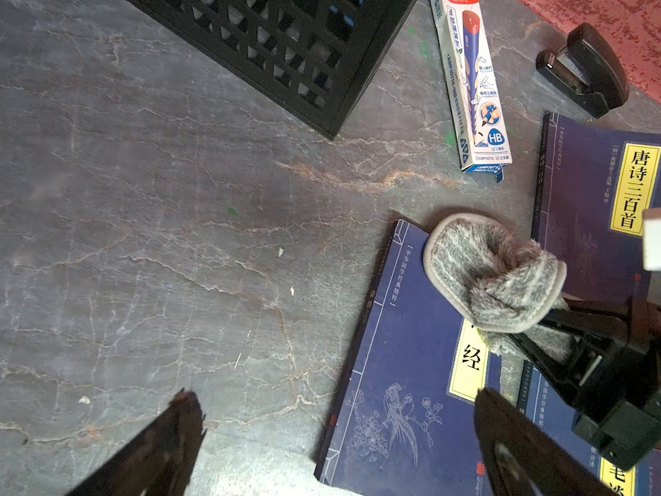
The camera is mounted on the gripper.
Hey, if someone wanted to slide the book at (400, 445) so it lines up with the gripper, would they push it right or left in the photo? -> left
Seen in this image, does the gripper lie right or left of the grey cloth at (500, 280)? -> left
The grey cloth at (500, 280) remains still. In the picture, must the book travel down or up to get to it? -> up
